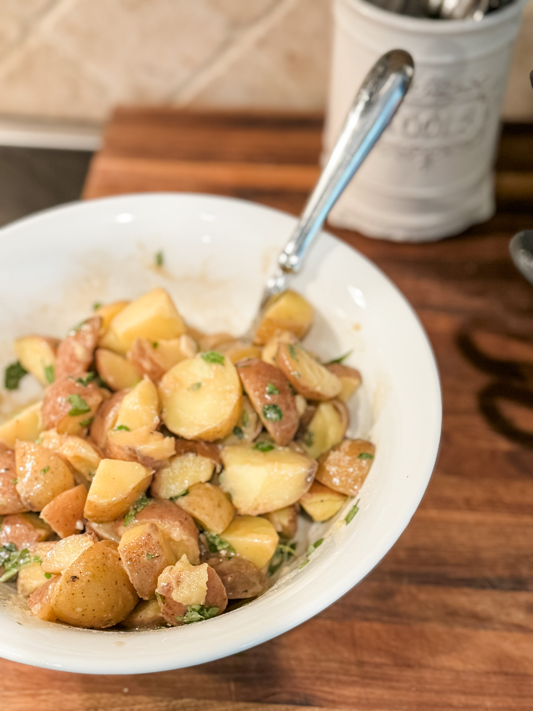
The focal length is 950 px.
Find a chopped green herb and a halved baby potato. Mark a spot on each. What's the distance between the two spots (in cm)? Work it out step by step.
Chopped green herb: at (197, 613), depth: about 38.7 cm
Halved baby potato: at (265, 476), depth: about 42.9 cm
Offset in the image plane: about 5.8 cm
Depth offset = 42.9 - 38.7 = 4.2 cm
Total distance = sqrt(offset in the image plane^2 + depth offset^2) = sqrt(5.8^2 + 4.2^2) = 7.2 cm
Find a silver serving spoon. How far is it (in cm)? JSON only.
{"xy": [344, 160], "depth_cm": 47.8}
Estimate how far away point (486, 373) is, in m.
0.536
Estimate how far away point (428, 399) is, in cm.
42.5
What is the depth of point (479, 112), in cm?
54.5
